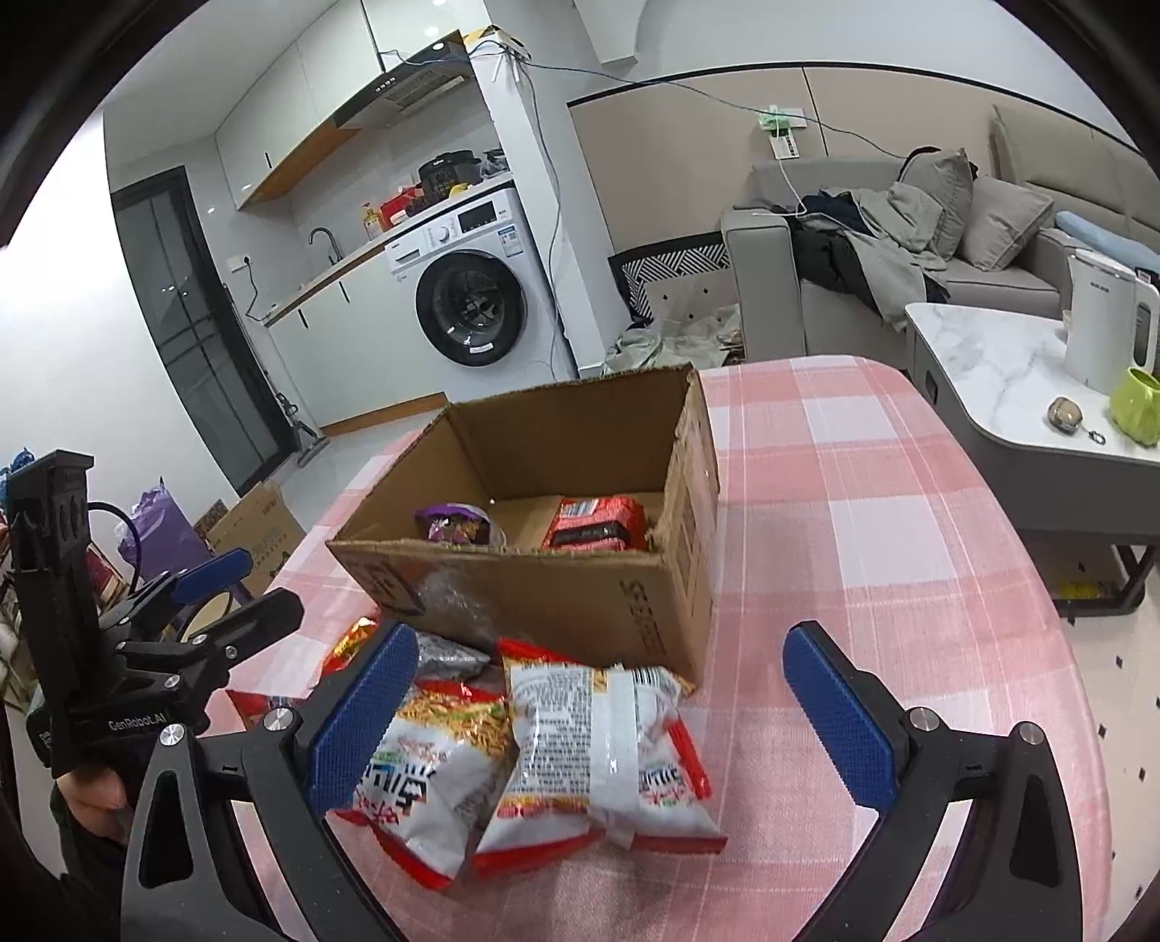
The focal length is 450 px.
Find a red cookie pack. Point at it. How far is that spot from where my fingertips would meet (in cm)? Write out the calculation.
Where the fingertips would meet: at (602, 624), depth ≈ 12.9 cm
Red cookie pack: at (599, 524), depth ≈ 25.6 cm
Forward = object depth - fingertip depth = 25.6 - 12.9 = 12.7 cm
Right of the fingertips ≈ -0.1 cm
Down from the fingertips ≈ -2.4 cm
Distance = sqrt(forward^2 + right^2 + down^2) = sqrt(12.7^2 + (-0.1)^2 + (-2.4)^2) = 12.9 cm
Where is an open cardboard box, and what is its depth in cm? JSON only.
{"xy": [581, 602], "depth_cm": 16.4}
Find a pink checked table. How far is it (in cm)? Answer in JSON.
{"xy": [871, 551], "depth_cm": 22.4}
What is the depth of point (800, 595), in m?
0.220
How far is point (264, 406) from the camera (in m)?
2.239
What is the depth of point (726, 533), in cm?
27.4
